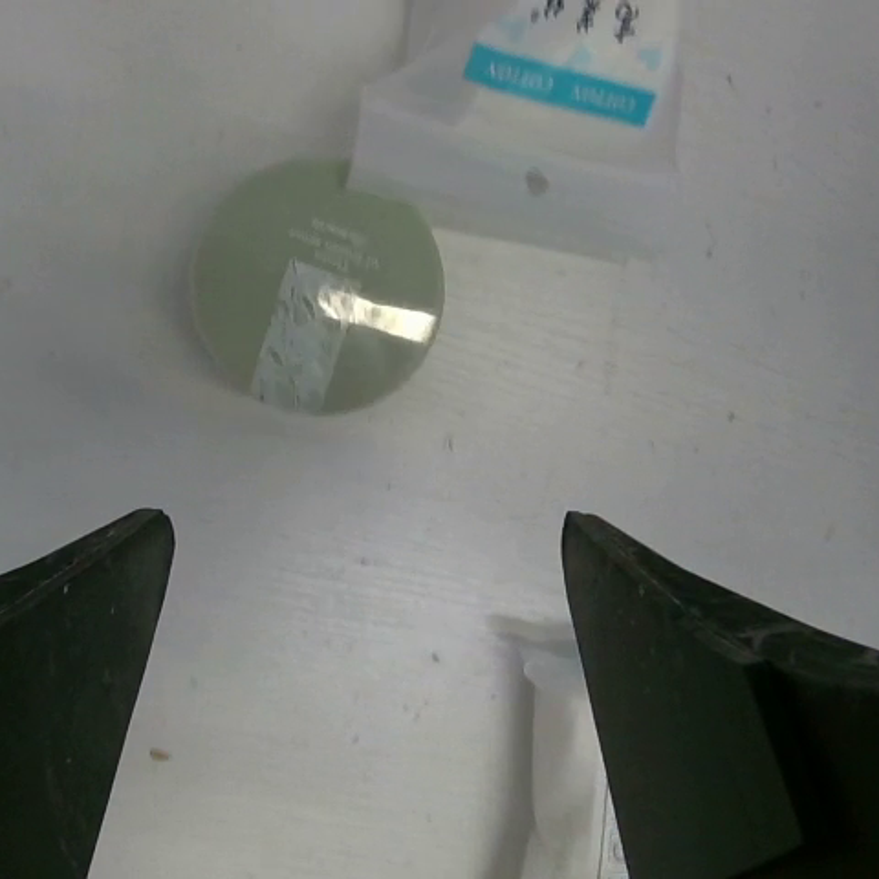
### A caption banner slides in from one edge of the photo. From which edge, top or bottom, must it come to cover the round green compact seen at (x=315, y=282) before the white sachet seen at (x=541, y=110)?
bottom

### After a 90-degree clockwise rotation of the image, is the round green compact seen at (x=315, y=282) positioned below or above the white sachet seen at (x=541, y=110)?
above

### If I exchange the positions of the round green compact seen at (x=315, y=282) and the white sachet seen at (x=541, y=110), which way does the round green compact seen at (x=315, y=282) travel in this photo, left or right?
right

